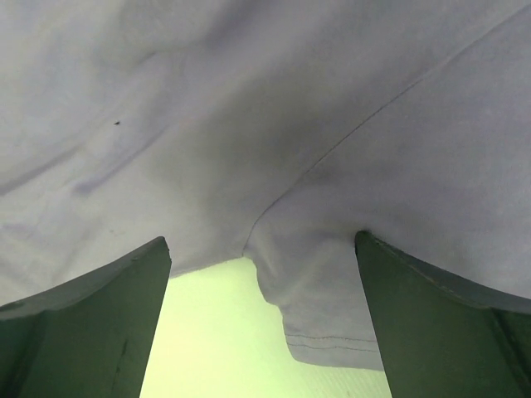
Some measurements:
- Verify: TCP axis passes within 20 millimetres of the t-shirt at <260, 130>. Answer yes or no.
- no
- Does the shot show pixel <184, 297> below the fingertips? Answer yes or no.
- yes
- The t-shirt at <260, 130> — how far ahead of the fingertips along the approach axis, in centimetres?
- approx. 4.0 centimetres
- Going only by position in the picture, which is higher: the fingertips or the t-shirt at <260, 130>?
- the t-shirt at <260, 130>
